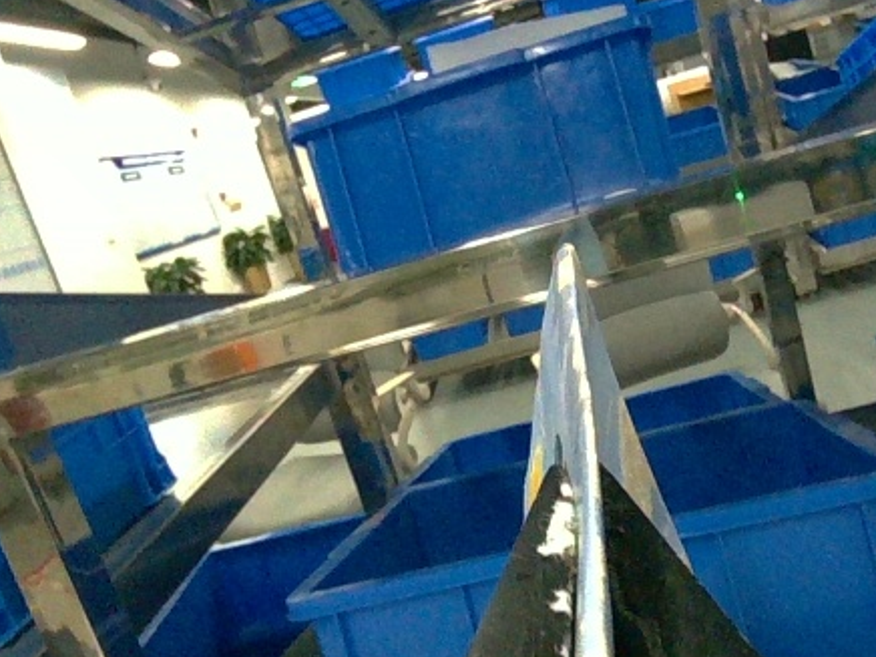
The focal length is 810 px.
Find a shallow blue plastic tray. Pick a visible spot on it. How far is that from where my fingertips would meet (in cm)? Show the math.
Where the fingertips would meet: pixel (570, 494), depth ≈ 10.0 cm
Shallow blue plastic tray: pixel (515, 139), depth ≈ 76.3 cm
Ahead = object depth - fingertip depth = 76.3 - 10.0 = 66.3 cm
Right of the fingertips ≈ 0.6 cm
Down from the fingertips ≈ -18.5 cm
Distance = √(ahead² + right² + down²) = √(66.3² + 0.6² + (-18.5)²) = 68.8 cm
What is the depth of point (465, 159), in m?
0.770
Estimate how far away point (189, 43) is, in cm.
94.8
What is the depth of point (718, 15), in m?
1.067
